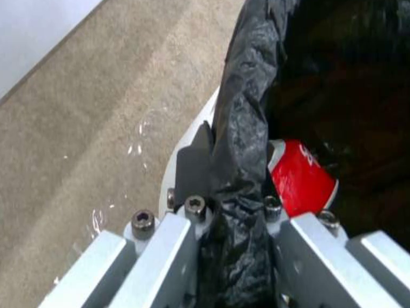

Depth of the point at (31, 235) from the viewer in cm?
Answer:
36.5 cm
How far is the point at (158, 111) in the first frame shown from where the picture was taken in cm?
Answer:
50.7 cm
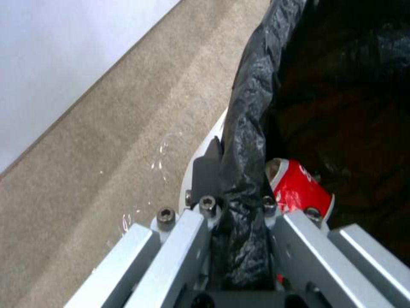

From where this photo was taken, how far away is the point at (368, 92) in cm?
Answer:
19.1 cm
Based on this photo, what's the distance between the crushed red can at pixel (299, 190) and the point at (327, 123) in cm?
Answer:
5.9 cm
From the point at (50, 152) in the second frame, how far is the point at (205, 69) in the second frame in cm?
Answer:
42.6 cm
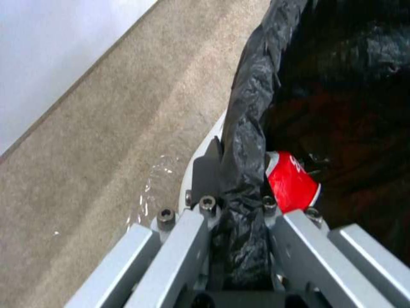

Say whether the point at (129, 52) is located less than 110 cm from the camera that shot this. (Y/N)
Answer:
Y
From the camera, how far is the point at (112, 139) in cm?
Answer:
38.4 cm
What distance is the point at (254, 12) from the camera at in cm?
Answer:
62.3 cm
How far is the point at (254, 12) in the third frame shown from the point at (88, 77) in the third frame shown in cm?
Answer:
47.6 cm
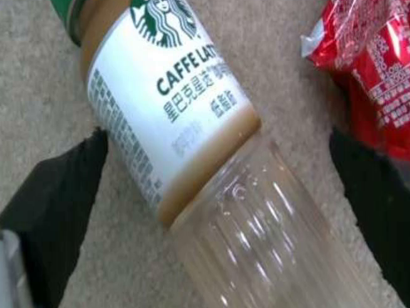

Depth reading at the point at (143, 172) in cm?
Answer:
9.9 cm
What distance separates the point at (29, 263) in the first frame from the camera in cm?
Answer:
35.3 cm
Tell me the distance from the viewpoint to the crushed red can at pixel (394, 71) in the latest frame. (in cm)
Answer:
12.6 cm
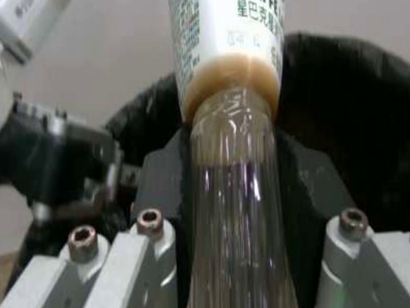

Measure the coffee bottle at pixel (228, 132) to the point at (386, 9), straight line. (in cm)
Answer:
60.5 cm
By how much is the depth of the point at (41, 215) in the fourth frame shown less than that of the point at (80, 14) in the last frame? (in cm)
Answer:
37.1 cm
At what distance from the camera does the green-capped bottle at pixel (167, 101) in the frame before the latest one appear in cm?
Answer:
9.5 cm
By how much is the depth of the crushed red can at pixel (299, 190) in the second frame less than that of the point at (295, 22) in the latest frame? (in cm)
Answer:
32.9 cm
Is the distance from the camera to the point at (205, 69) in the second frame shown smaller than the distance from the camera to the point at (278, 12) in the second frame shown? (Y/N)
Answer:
N
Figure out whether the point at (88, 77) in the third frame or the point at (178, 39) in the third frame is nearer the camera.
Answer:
The point at (88, 77) in the third frame
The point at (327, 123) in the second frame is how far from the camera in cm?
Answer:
21.4 cm
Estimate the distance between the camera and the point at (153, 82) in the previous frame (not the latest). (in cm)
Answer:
9.6 cm
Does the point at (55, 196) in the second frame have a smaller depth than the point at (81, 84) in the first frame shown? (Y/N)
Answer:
Y
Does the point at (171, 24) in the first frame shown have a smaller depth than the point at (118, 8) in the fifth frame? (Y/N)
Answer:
N
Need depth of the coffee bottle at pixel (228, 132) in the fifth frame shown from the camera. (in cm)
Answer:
10.7 cm
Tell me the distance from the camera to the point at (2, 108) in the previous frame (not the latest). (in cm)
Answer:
13.2 cm
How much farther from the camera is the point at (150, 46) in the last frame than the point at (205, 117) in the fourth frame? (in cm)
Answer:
40.0 cm
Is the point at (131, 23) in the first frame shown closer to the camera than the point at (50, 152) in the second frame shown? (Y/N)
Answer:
N
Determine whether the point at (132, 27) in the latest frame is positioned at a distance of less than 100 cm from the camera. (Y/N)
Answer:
Y
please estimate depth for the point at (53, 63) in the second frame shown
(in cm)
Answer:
35.4 cm
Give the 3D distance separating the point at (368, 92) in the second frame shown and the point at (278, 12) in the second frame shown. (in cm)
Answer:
13.1 cm
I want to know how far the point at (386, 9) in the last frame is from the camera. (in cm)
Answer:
59.1 cm
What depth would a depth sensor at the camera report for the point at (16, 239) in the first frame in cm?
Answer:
35.7 cm
